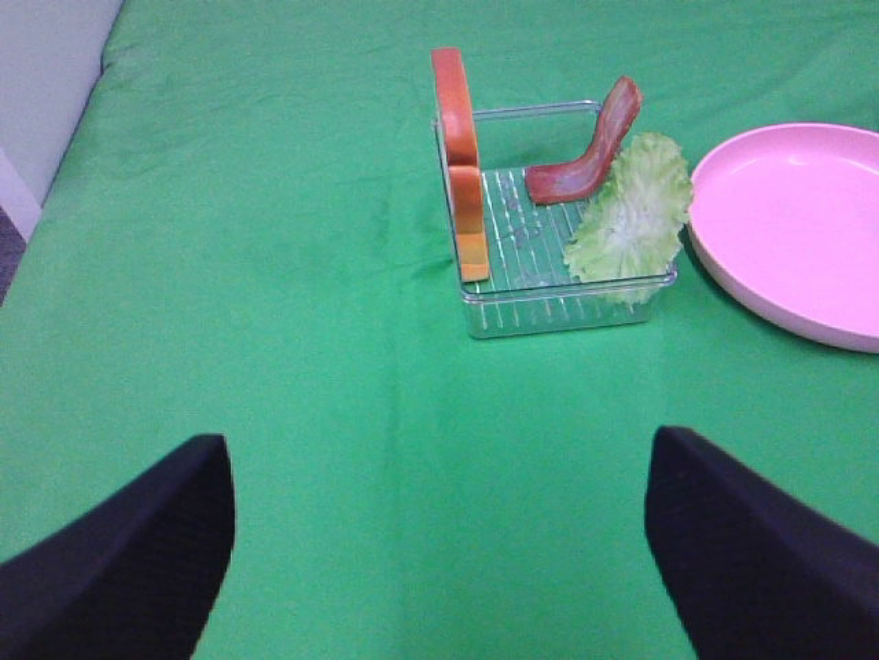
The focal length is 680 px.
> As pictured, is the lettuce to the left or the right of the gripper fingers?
Right
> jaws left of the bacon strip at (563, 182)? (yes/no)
Yes
